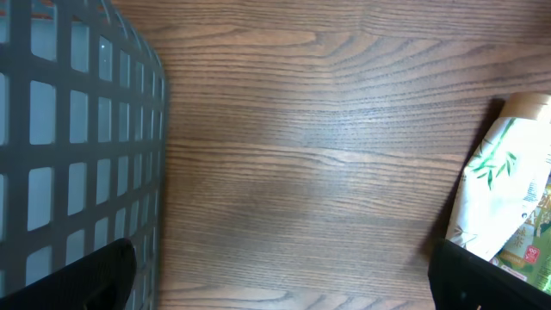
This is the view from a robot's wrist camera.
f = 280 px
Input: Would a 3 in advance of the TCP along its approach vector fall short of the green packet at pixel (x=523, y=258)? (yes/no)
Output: yes
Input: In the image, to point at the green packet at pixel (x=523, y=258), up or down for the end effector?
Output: down
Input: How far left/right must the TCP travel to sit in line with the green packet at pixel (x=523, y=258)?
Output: 9.3 in right
